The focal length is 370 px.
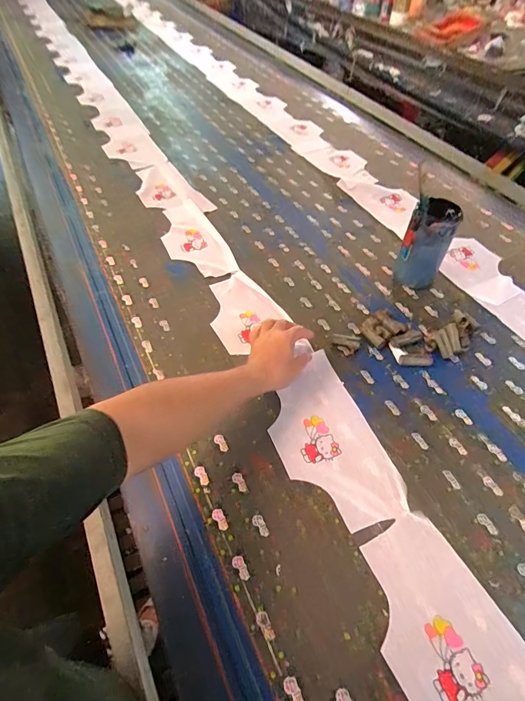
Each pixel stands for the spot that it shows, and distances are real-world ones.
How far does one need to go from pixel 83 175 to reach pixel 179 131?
56.3 centimetres

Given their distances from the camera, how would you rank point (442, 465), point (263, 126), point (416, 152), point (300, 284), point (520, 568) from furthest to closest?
1. point (263, 126)
2. point (416, 152)
3. point (300, 284)
4. point (442, 465)
5. point (520, 568)

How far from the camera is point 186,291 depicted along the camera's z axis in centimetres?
87.6

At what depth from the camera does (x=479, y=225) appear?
1.058 metres

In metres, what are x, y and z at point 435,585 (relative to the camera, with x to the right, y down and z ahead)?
(0.236, 0.323, 0.476)

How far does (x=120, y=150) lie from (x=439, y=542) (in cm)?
148.8

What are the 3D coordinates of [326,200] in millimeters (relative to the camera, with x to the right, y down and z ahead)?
(190, -435, 1134)

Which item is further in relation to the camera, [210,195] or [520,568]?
[210,195]

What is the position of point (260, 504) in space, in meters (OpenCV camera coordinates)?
(-0.003, 0.240, 0.552)

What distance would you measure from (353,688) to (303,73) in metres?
2.229

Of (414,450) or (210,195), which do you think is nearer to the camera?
(414,450)

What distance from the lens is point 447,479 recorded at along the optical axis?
0.574m

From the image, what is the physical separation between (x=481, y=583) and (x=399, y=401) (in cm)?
30.0

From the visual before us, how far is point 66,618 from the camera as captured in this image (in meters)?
0.519

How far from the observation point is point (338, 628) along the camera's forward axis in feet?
1.468

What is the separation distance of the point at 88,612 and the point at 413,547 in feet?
1.627

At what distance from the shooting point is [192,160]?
1351 millimetres

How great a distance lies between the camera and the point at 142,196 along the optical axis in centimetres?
114.7

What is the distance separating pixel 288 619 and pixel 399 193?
1115 millimetres

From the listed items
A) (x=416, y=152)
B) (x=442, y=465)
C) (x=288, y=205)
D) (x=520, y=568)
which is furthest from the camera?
(x=416, y=152)

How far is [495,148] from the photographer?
2099 mm

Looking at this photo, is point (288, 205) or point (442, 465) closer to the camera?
point (442, 465)

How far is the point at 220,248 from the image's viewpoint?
969mm
